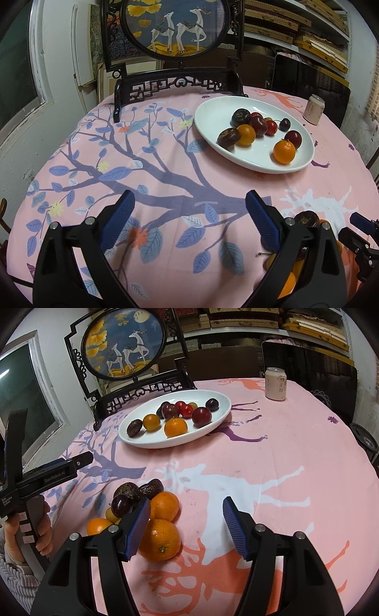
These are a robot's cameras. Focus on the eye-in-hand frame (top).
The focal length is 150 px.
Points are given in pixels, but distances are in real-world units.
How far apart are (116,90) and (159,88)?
0.124m

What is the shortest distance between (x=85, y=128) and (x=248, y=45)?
1252mm

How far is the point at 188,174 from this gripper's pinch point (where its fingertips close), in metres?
0.077

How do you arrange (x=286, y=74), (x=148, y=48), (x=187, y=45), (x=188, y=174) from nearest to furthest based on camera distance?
1. (x=188, y=174)
2. (x=148, y=48)
3. (x=187, y=45)
4. (x=286, y=74)

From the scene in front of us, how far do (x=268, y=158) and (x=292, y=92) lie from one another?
110.3 cm

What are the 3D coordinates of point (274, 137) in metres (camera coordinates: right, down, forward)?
(0.180, -0.027, 0.271)

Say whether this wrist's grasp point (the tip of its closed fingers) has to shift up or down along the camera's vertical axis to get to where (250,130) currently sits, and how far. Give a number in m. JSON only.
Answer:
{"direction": "up", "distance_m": 0.067}

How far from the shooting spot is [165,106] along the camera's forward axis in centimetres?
36.0

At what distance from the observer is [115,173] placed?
0.206m

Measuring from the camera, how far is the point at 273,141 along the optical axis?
0.855ft

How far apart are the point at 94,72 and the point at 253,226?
155.3 cm

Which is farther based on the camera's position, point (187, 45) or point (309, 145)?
point (187, 45)

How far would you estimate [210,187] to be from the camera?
19.2 centimetres

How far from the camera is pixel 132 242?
0.429 ft

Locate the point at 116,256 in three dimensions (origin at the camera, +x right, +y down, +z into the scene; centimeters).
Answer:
(-8.1, 11.8, 11.5)

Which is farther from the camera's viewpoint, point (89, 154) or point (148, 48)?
point (148, 48)

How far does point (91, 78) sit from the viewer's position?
1026 mm

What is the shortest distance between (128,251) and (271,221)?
0.475 feet

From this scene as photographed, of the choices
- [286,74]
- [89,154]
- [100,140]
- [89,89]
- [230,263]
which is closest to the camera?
[230,263]

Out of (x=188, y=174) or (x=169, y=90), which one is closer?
(x=188, y=174)

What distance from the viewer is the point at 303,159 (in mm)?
199

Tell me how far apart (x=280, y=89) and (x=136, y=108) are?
110.4 centimetres

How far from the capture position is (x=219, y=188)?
190mm

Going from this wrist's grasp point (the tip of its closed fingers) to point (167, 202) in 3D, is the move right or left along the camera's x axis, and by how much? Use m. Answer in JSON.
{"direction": "left", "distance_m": 0.026}

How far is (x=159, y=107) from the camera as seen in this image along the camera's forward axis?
14.09 inches

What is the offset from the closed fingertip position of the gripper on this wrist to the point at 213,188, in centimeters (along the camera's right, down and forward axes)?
(3.3, 1.6, 5.9)

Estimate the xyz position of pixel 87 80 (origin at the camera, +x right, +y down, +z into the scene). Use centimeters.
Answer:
(-93.3, -63.9, 98.1)
